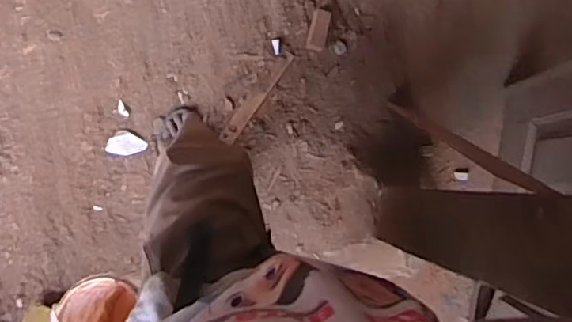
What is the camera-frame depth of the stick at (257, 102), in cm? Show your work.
Opposite edges: (290, 52), (223, 140)
True span across the view ≈ 26.4 cm
Span in the image = √((290 - 223)² + (140 - 52)²) = 111 px
Focal length ≈ 600 px
Depth = focal length × true span / span in the image = 600 × 26.4 / 111 = 142.7 cm
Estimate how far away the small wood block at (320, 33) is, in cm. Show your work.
Opposite edges: (324, 9), (313, 51)
True span across the view ≈ 10.4 cm
Span in the image = √((324 - 313)² + (51 - 9)²) = 43 px
Depth = focal length × true span / span in the image = 600 × 10.4 / 43 = 145.1 cm
